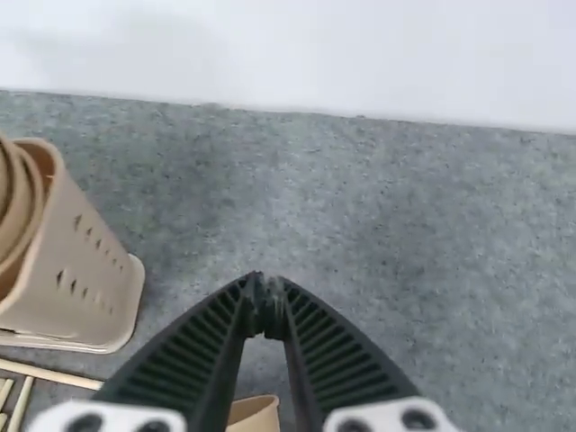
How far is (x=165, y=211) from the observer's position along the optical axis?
1.066 feet

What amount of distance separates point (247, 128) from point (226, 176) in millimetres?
52

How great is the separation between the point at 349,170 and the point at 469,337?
16.6 centimetres

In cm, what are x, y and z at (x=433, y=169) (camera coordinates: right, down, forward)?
(12.4, -4.2, 37.0)

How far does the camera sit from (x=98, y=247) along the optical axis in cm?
21.3

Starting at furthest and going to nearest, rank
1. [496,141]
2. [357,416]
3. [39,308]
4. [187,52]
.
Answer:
[496,141], [187,52], [39,308], [357,416]

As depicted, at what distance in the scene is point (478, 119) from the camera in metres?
0.390

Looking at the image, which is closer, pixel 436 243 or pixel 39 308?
pixel 39 308

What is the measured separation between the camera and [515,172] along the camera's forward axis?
1.246ft

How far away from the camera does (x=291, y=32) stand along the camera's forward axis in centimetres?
29.6

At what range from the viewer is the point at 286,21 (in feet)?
0.944

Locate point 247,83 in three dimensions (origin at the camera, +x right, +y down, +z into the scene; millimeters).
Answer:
(-41, -112, 341)

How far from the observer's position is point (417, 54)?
316 millimetres

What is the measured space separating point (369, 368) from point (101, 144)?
32.0cm

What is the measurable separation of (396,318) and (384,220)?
0.082m

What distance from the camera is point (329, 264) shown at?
32.4 centimetres

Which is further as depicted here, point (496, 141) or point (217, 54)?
point (496, 141)

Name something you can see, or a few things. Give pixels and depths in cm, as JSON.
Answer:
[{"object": "pale wall", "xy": [288, 46], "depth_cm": 30.7}, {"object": "basket", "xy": [63, 271], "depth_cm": 17.3}]
